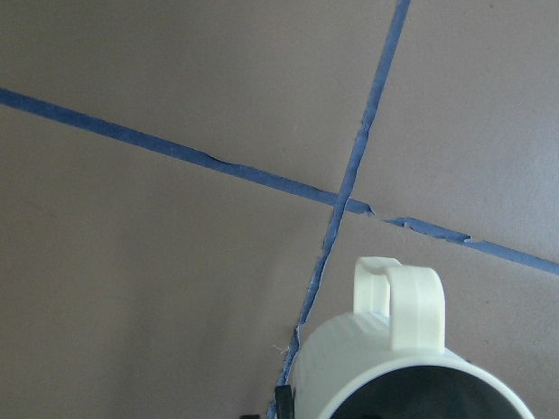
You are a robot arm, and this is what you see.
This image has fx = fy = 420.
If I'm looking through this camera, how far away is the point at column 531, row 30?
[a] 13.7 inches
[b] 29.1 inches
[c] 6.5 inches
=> a
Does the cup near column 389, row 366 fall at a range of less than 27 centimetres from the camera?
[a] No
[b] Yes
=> b
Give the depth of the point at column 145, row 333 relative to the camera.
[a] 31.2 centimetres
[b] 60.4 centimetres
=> a
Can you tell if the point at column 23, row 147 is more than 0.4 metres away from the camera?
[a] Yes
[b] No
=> b
